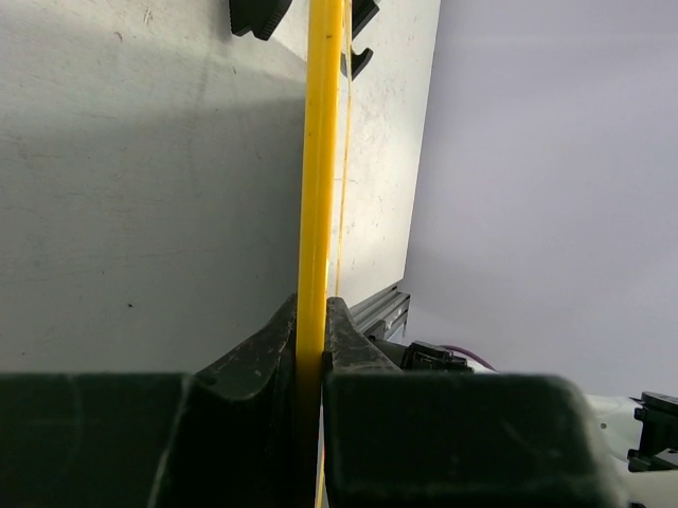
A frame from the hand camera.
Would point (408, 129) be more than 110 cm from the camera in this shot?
No.
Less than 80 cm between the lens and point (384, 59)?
Yes.
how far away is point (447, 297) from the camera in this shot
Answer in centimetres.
83.4 cm.
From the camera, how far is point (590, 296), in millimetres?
745 mm.
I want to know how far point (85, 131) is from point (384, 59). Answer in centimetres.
41.4 cm.
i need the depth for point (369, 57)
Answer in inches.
13.7 in.
